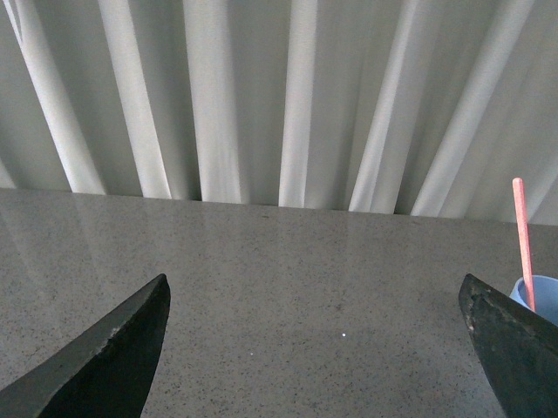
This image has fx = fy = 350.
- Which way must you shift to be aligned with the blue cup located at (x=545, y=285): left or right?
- Right.
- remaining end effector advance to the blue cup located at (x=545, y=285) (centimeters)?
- 20.6 centimeters.
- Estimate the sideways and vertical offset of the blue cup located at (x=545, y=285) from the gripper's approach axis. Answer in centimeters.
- 28.0 centimeters to the right, 18.3 centimeters down.
